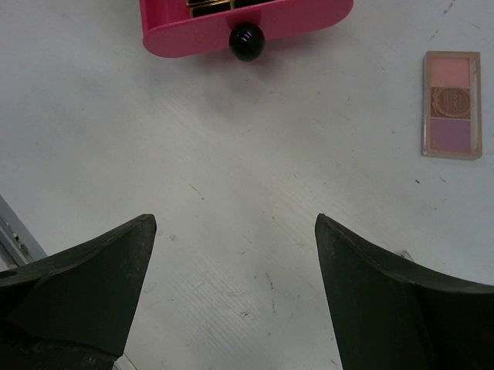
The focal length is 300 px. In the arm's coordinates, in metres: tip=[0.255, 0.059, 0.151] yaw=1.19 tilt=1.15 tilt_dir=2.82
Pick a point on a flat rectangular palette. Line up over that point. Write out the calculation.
Flat rectangular palette: at (451, 104)
Where the gripper would land: (260, 245)
Offset right in the image ~ 0.180 m
Offset up in the image ~ 0.127 m
Image right, in the arm's axes = (cos(yaw), sin(yaw)) = (cos(1.19), sin(1.19)) = (0.372, 0.928)
Image up, in the arm's axes = (-sin(yaw), cos(yaw)) = (-0.928, 0.372)
Move = offset right * image right + offset up * image up = 0.180 * (0.372, 0.928) + 0.127 * (-0.928, 0.372) = (-0.051, 0.214) m
Goal = tip + move = (0.255, 0.059) + (-0.051, 0.214) = (0.204, 0.273) m
Distance to move = sqrt((-0.051)**2 + 0.214**2) = 0.220 m
Lined up before the move (within 0.02 m)? 0.220 >= 0.02, so no
